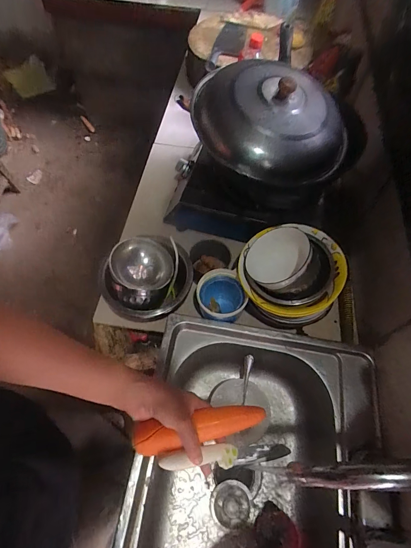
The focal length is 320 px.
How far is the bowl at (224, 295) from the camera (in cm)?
67.5
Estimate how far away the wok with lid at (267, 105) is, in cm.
63.1
